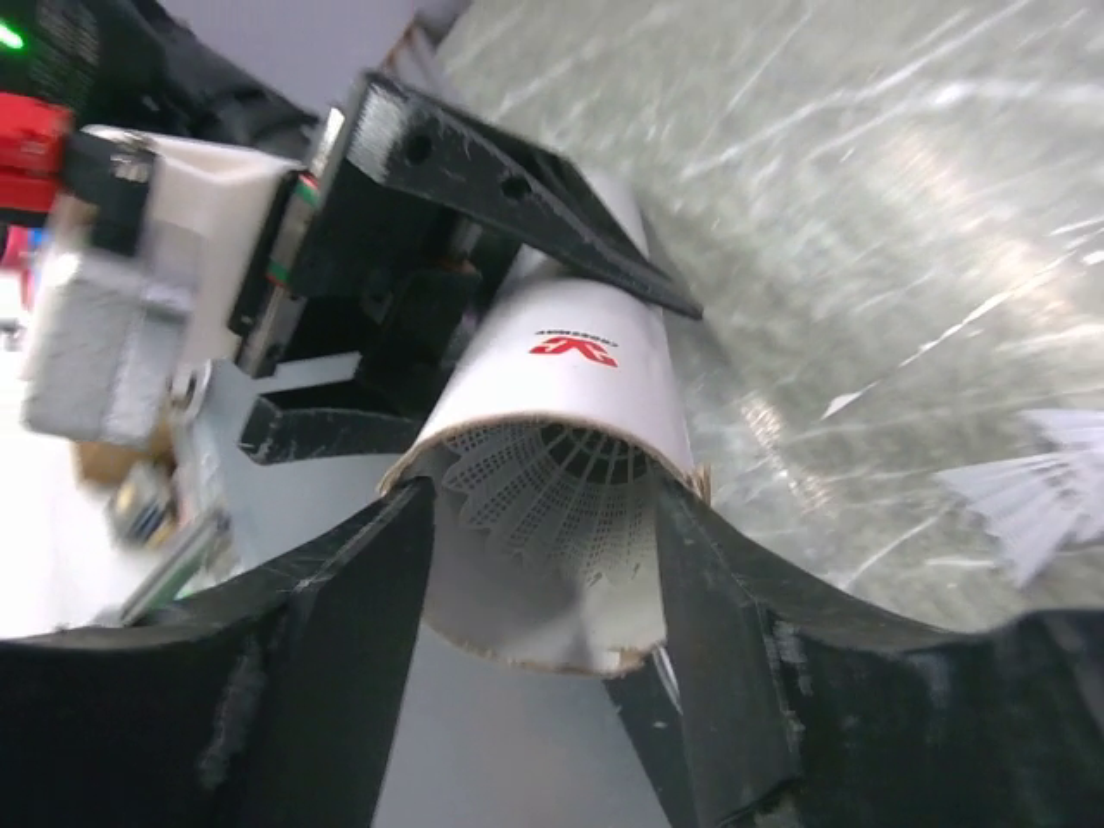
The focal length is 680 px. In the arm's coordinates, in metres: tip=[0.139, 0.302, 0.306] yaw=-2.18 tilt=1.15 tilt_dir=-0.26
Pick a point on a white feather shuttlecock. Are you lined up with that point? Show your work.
White feather shuttlecock: pixel (558, 495)
Going straight down, the gripper lands at: (636, 499)
Gap right in the picture ≈ -0.022 m
Gap up in the picture ≈ 0.000 m
Picture right, in the arm's axes = (cos(yaw), sin(yaw)) = (cos(-2.18), sin(-2.18)) = (-0.572, -0.820)
Picture up, in the arm's axes = (-sin(yaw), cos(yaw)) = (0.820, -0.572)
Move = gap right × picture right + gap up × picture up = -0.022 × (-0.572, -0.820) + 0.000 × (0.820, -0.572) = (0.013, 0.018) m
New position = tip + move = (0.139, 0.302) + (0.013, 0.018) = (0.152, 0.320) m
Distance to move = √(0.013² + 0.018²) = 0.022 m
Lined up (within 0.02 m)? 0.022 ≥ 0.02, so no
